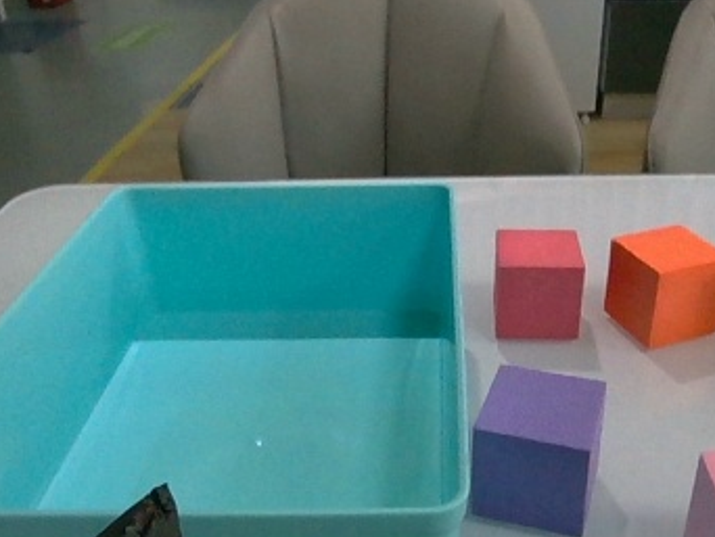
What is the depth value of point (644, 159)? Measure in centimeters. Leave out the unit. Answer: 97.7
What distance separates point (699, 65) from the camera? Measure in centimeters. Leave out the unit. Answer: 100.6
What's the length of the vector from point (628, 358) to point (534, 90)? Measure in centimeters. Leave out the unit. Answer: 52.2
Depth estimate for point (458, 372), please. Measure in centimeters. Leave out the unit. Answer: 38.1
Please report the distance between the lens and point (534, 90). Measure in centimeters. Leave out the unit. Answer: 100.4
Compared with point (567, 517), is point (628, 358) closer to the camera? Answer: no
